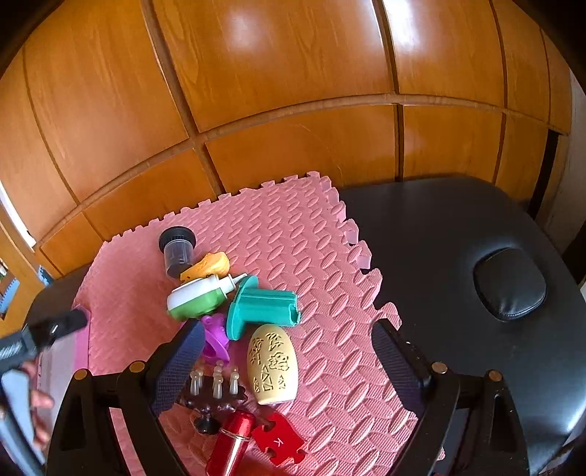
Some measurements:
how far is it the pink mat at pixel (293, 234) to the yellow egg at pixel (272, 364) They're about 0.184 m apart.
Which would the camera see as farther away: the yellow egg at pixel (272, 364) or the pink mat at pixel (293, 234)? The pink mat lies farther out.
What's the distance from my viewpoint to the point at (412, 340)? Around 0.176 m.
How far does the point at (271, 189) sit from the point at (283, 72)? About 0.220 m.
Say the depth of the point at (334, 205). 0.333 m or so.
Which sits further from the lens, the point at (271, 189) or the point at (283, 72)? The point at (271, 189) is more distant.
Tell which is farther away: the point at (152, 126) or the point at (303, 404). I'd go with the point at (152, 126).
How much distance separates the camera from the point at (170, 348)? It's about 0.081 m away.
